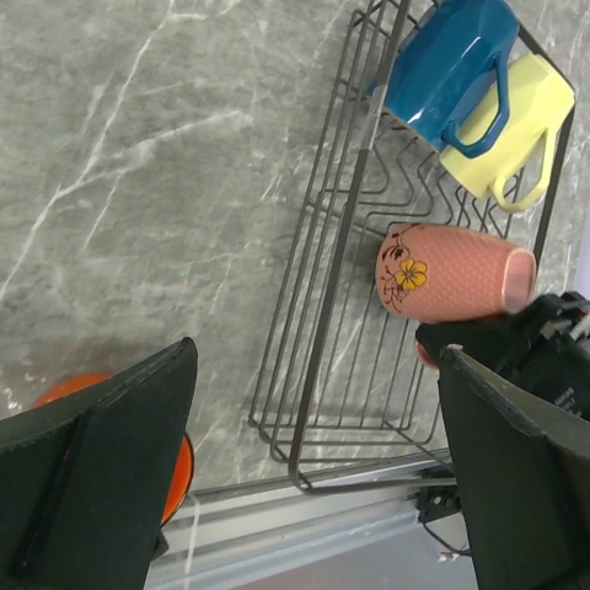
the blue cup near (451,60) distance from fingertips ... 0.291 meters
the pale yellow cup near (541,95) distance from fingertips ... 0.343 meters
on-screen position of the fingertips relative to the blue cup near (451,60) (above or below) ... below
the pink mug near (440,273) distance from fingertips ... 0.230 meters
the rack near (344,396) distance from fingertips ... 0.355 meters
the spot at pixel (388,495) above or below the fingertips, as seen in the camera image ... below
